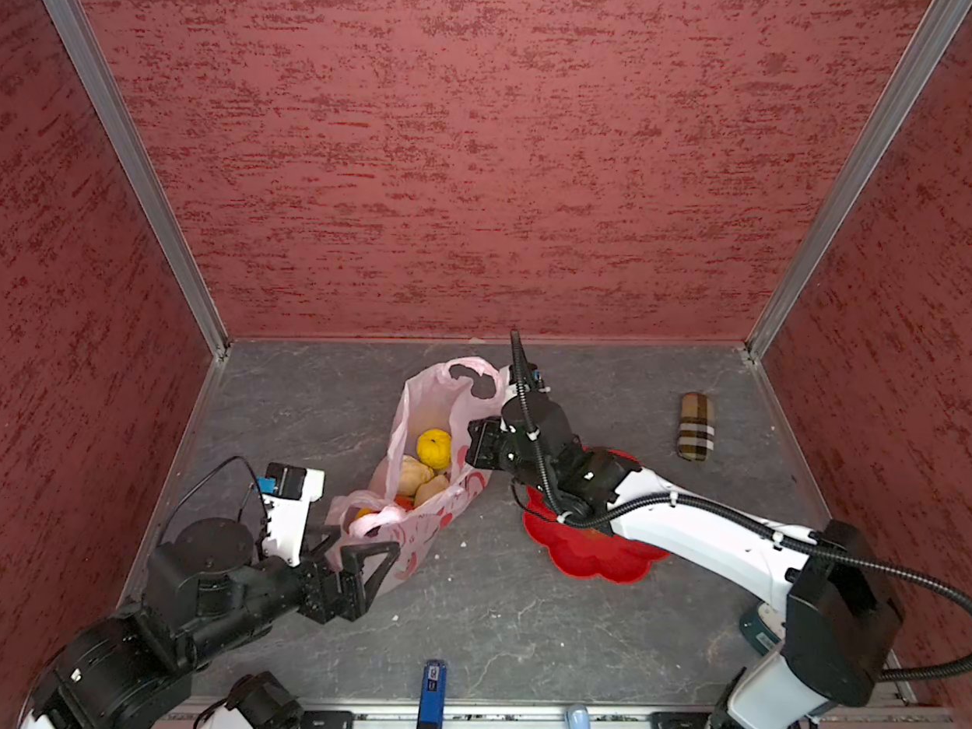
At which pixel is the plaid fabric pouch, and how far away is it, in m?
(697, 429), 1.056 m
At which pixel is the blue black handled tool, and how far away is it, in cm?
(436, 671), 78.1 cm
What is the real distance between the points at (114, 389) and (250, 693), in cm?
53.4
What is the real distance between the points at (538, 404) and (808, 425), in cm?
76.9
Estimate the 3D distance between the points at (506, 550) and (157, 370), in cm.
70.8
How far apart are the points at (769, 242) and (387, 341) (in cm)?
79.4
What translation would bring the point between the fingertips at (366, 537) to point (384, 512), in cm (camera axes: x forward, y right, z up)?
-3.9, 2.6, 3.6
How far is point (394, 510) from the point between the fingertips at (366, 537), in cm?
6.2
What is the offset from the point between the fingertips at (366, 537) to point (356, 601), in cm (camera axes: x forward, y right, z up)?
-9.8, 0.8, -3.4
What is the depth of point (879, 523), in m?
0.919
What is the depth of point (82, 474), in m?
0.837
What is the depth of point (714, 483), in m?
1.025
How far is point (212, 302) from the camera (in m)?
1.195
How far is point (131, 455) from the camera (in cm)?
95.4
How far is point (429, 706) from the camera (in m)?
0.763
